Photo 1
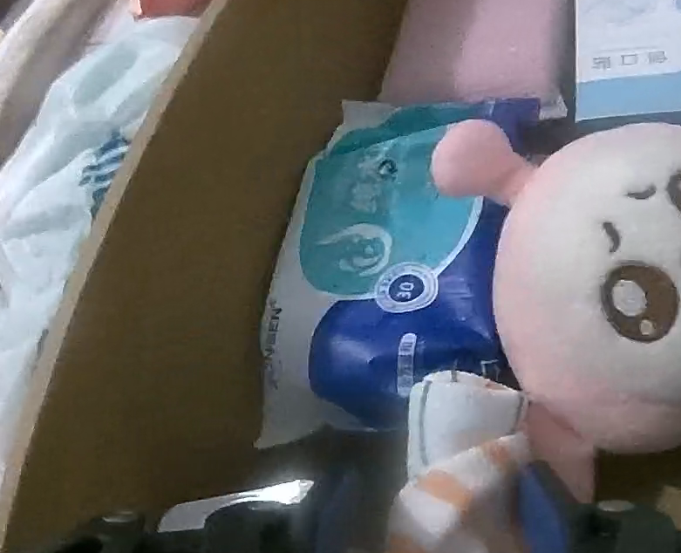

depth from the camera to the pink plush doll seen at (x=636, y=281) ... 15.2 cm
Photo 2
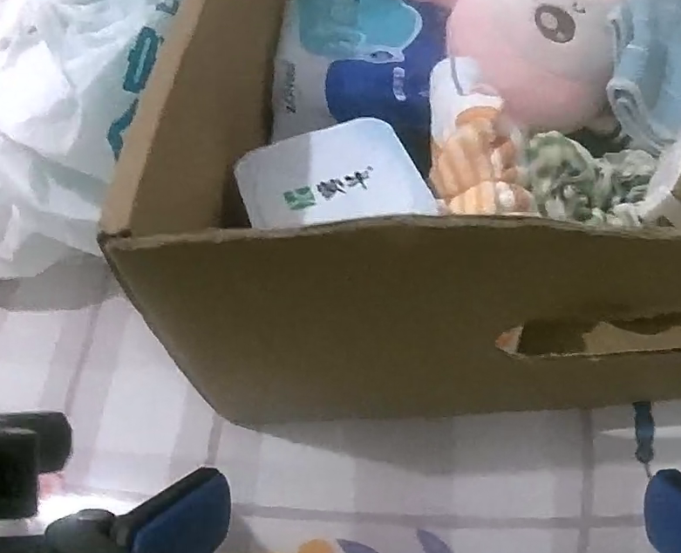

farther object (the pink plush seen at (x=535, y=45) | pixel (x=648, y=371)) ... the pink plush seen at (x=535, y=45)
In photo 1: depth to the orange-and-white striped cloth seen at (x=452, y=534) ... 11.9 cm
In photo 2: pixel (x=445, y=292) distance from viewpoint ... 17.1 cm
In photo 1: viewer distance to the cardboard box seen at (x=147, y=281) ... 20.1 cm
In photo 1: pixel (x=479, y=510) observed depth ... 12.2 cm
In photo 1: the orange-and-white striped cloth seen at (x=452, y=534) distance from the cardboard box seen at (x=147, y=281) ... 12.7 cm
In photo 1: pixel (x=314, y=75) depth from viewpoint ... 27.0 cm
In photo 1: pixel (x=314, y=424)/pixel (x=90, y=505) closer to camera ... pixel (x=90, y=505)
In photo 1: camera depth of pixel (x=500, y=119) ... 24.3 cm
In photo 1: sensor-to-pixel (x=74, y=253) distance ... 23.1 cm
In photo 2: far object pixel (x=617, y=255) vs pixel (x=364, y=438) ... pixel (x=364, y=438)
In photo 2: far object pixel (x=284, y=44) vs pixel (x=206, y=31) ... pixel (x=284, y=44)
